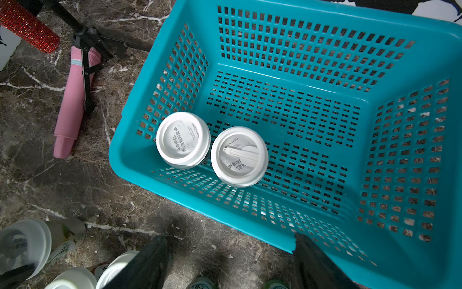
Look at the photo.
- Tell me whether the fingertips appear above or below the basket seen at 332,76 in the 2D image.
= below
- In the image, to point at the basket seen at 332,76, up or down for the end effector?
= up
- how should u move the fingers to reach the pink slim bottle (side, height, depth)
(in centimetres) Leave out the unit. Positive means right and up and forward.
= [-29.8, +1.1, +23.6]
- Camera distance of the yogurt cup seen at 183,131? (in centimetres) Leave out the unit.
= 22.1
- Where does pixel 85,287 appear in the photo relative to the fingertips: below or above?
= below
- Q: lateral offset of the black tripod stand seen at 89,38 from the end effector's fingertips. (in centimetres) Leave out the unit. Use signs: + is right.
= -24.2
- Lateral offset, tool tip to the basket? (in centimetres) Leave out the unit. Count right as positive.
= +16.2
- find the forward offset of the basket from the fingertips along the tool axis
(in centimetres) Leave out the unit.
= 21.4
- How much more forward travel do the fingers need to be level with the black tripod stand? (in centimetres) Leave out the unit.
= 26.1
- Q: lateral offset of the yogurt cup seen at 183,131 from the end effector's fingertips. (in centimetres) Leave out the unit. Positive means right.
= -6.3
